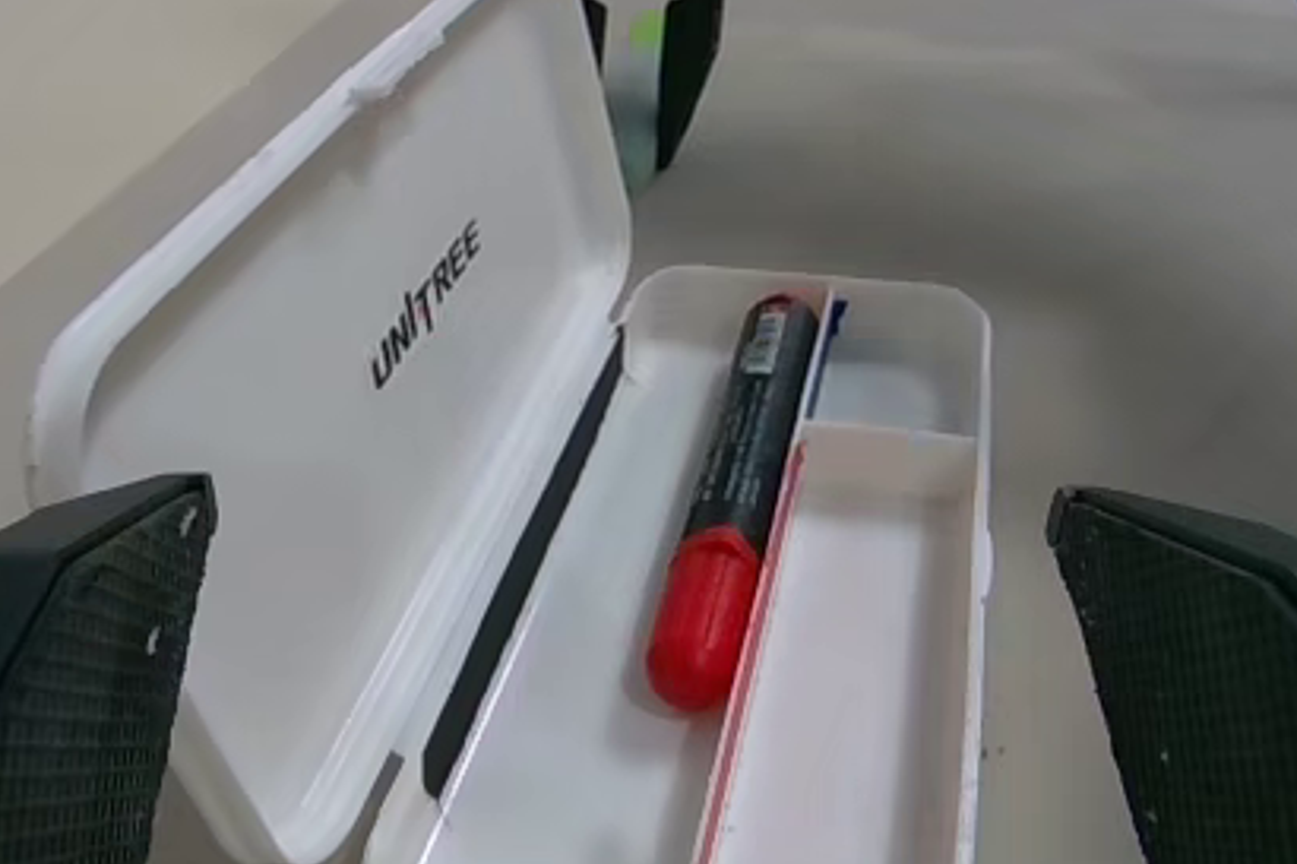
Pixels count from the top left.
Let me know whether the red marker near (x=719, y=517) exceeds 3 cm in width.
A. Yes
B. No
B. No
